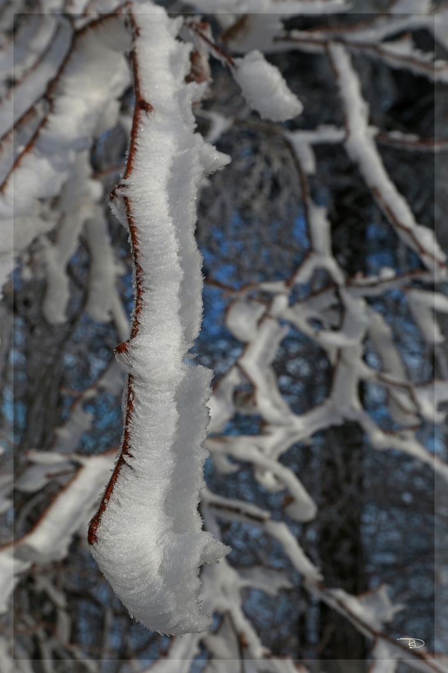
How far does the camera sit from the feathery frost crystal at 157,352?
20.3 cm.
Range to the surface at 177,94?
26.1 cm.
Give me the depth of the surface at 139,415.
19.6 cm.
